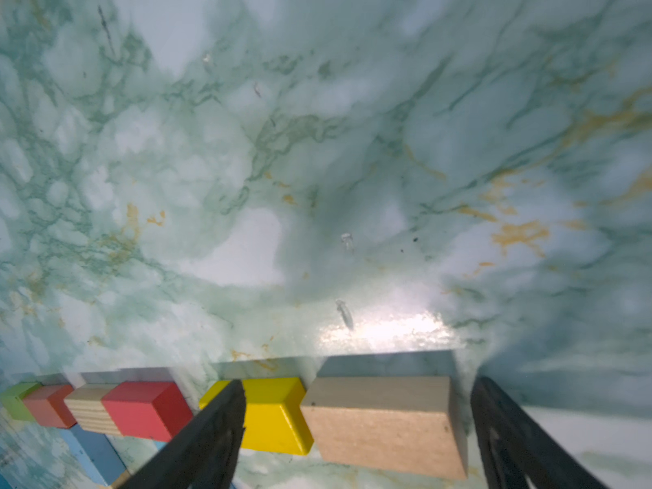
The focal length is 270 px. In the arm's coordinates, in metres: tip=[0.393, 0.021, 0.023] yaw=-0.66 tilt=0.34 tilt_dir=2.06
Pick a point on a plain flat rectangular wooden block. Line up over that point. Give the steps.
Plain flat rectangular wooden block: at (382, 423)
Where the gripper would land: (366, 363)
Offset right in the picture ≈ 0.011 m
Offset up in the picture ≈ -0.009 m
Picture right, in the arm's axes = (cos(yaw), sin(yaw)) = (cos(-0.66), sin(-0.66)) = (0.790, -0.613)
Picture up, in the arm's axes = (-sin(yaw), cos(yaw)) = (0.613, 0.790)
Move = offset right × picture right + offset up × picture up = 0.011 × (0.790, -0.613) + (-0.009) × (0.613, 0.790) = (0.003, -0.014) m
New position = tip + move = (0.393, 0.021) + (0.003, -0.014) = (0.396, 0.007) m
Length of the move = √(0.003² + (-0.014)²) = 0.014 m
Already lined up (within 0.02 m)? 0.014 < 0.02, so yes
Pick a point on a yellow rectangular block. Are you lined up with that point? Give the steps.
Yellow rectangular block: at (273, 419)
Where the gripper would land: (366, 363)
Offset right in the picture ≈ -0.037 m
Offset up in the picture ≈ -0.027 m
Picture right, in the arm's axes = (cos(yaw), sin(yaw)) = (cos(-0.66), sin(-0.66)) = (0.790, -0.613)
Picture up, in the arm's axes = (-sin(yaw), cos(yaw)) = (0.613, 0.790)
Move = offset right × picture right + offset up × picture up = -0.037 × (0.790, -0.613) + (-0.027) × (0.613, 0.790) = (-0.046, 0.001) m
New position = tip + move = (0.393, 0.021) + (-0.046, 0.001) = (0.347, 0.022) m
Length of the move = √((-0.046)² + 0.001²) = 0.046 m
Lined up (within 0.02 m)? 0.046 ≥ 0.02, so no
